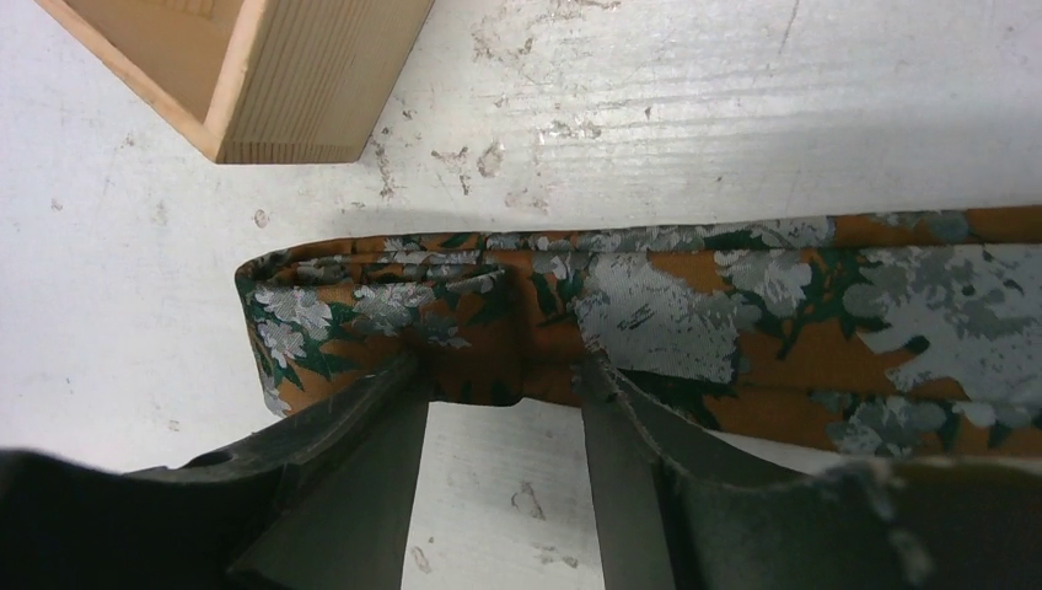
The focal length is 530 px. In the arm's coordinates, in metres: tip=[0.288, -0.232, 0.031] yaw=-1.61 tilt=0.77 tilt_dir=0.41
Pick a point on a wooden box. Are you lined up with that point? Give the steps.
Wooden box: at (266, 74)
Spot straight below the gripper: (499, 361)
Offset right in the image ≈ -0.046 m
Offset up in the image ≈ 0.074 m
Image right, in the arm's axes = (cos(yaw), sin(yaw)) = (cos(-1.61), sin(-1.61)) = (-0.039, -0.999)
Image up, in the arm's axes = (-sin(yaw), cos(yaw)) = (0.999, -0.039)
Move = offset right × image right + offset up × image up = -0.046 × (-0.039, -0.999) + 0.074 × (0.999, -0.039) = (0.076, 0.043) m
New position = tip + move = (0.288, -0.232) + (0.076, 0.043) = (0.364, -0.189) m
Length of the move = √(0.076² + 0.043²) = 0.087 m
Lined up (within 0.02 m)? 0.087 ≥ 0.02, so no
